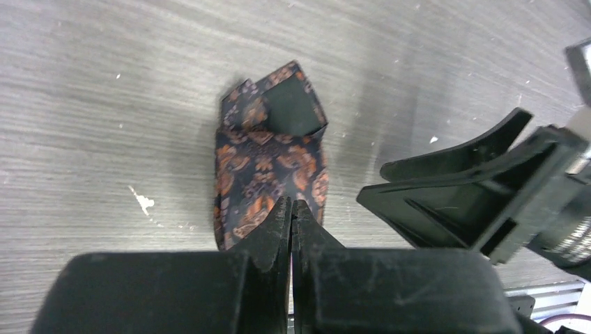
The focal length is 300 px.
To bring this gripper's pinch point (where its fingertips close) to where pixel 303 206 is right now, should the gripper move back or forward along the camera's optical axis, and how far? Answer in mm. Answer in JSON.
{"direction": "back", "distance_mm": 20}

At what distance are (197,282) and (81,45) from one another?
0.197 metres

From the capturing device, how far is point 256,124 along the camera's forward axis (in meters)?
0.223

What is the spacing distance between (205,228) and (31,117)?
4.95 inches

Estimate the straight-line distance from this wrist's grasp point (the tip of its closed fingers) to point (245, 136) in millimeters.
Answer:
57

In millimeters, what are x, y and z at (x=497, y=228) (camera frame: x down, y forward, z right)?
(34, 169, 115)

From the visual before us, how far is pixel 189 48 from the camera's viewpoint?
7.71 inches

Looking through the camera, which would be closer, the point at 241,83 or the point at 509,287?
the point at 241,83

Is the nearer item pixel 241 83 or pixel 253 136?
pixel 253 136

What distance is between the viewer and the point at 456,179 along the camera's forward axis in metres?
0.179

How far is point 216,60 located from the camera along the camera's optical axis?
20.5 cm

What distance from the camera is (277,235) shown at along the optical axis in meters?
0.094

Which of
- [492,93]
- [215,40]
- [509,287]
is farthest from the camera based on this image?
[509,287]

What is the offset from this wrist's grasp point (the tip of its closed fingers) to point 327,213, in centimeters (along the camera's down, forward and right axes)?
(2.3, 12.8, 3.2)

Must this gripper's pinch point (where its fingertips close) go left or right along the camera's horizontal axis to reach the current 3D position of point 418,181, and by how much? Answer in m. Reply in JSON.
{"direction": "right", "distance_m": 0.084}

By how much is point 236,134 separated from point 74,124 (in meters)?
0.096

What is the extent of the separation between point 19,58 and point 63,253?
0.386 ft

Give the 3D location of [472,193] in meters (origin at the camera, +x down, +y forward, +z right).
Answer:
(0.015, 0.178, 0.106)

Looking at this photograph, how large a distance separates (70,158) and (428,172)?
0.263 metres

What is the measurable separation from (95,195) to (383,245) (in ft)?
0.871

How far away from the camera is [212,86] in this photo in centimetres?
20.8

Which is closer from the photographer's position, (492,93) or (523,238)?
(523,238)

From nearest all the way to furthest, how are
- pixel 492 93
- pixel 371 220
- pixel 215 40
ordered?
pixel 215 40, pixel 371 220, pixel 492 93

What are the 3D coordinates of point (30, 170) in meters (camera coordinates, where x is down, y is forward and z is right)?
(0.001, 0.173, -0.154)

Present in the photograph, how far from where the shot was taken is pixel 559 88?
40.6cm

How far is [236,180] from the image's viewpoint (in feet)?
0.561

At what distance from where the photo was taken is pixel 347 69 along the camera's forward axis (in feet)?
0.829
